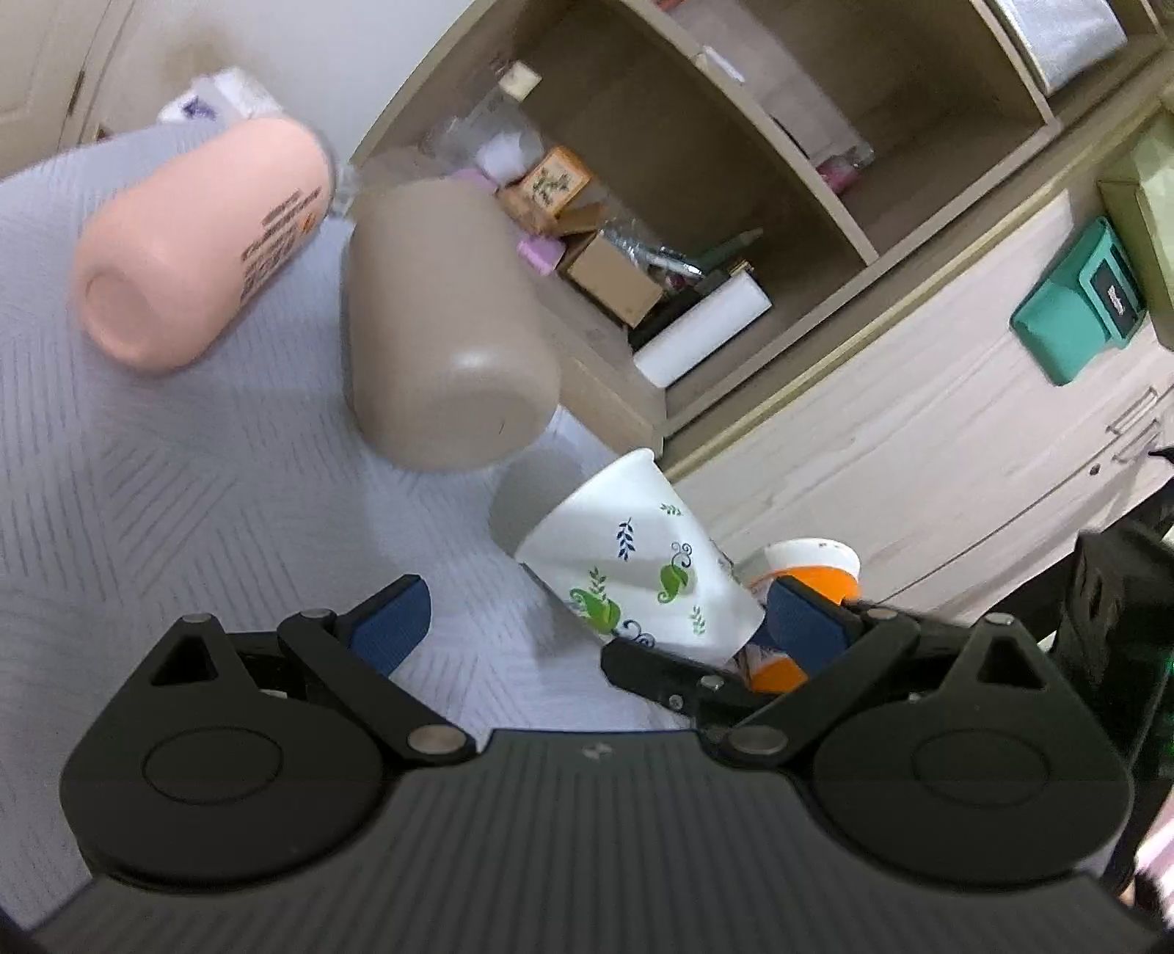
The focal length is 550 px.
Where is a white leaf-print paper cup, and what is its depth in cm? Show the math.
Position in the image: (621, 551)
Edges: (584, 621), (707, 535)
Size in pixels = √((707 - 584)² + (621 - 535)²) = 150 px
True size ≈ 5.4 cm
Depth = focal length · true size / size in pixels = 550 · 5.4 / 150 = 19.8 cm
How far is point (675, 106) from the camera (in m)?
0.648
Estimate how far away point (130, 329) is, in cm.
10.9
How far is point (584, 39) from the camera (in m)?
0.598
